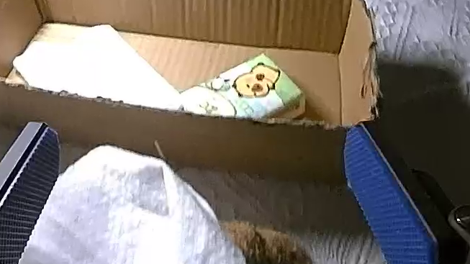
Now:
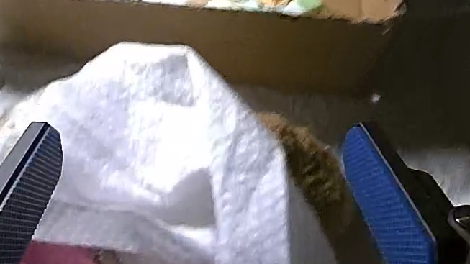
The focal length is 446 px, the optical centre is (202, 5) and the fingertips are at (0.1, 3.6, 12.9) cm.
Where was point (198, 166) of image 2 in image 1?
out of view
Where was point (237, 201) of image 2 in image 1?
out of view
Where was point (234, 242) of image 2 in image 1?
out of view
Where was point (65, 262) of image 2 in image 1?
out of view
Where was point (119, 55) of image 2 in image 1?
[100, 159]
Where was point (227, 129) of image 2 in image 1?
[197, 248]
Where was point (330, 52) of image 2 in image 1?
[306, 149]
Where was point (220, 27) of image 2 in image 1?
[198, 128]
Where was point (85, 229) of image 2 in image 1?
out of view
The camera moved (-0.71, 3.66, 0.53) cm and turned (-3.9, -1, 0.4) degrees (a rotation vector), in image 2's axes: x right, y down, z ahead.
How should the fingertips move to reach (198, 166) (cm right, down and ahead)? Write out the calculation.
In image 1: out of view, so can't triangulate
Depth ≈ 14.6 cm
Right of the camera ≈ -0.1 cm
Down from the camera ≈ 5.5 cm
Offset = (right, down, depth) − fingertips = (-0.1, 5.5, 14.6) − (0.1, 3.6, 12.9) = (-0.2, 1.9, 1.7) cm
Would closing now pinch that exact spot? no
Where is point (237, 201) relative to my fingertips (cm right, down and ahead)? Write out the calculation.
In image 1: out of view, so can't triangulate
Depth ≈ 12.4 cm
Right of the camera ≈ 1.1 cm
Down from the camera ≈ 5.9 cm
Offset = (right, down, depth) − fingertips = (1.1, 5.9, 12.4) − (0.1, 3.6, 12.9) = (1.0, 2.3, -0.5) cm
Would closing now pinch that exact spot? no
